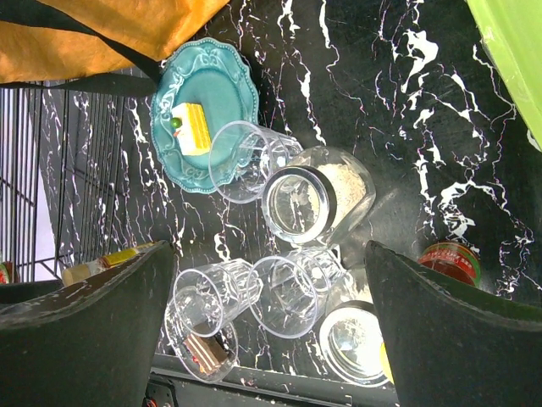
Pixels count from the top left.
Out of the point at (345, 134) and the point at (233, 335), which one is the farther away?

The point at (233, 335).

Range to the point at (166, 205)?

21.5 inches.

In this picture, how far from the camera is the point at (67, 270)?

17.5 inches.

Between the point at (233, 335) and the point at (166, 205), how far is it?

9.1 inches.

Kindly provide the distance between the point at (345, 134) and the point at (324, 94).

2.1 inches.

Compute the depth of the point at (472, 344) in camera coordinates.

2.7 inches.

